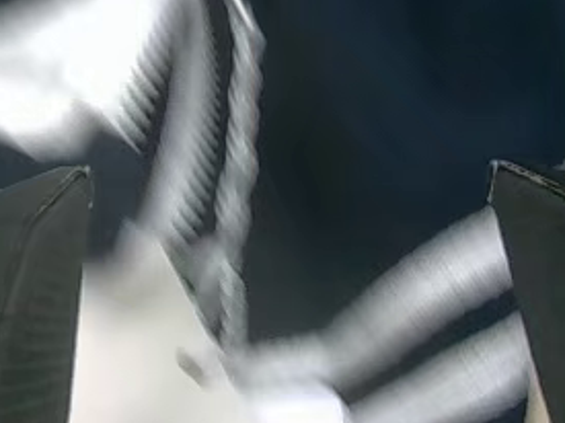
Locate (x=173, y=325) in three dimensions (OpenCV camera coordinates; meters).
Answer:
(-0.025, 0.025, 0.182)

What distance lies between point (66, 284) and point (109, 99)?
0.12 m

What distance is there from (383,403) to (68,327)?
0.12 m

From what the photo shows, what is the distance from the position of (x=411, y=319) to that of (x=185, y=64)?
83 millimetres

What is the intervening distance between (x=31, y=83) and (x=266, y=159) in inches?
2.41

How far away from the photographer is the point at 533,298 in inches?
3.73

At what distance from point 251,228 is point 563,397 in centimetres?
11.8

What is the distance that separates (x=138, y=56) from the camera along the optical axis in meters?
0.20

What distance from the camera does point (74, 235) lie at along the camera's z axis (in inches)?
3.53

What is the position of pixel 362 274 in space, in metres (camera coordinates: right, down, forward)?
(0.018, 0.014, 0.196)

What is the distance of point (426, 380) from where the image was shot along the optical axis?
0.616ft

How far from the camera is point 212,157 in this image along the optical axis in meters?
0.20

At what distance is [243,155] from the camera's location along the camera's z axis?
0.668 ft

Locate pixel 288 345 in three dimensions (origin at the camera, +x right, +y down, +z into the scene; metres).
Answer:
(0.001, 0.030, 0.188)

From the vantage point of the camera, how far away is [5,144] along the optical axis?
7.16 inches

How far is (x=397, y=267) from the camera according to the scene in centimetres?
19.6

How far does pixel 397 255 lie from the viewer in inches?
7.75
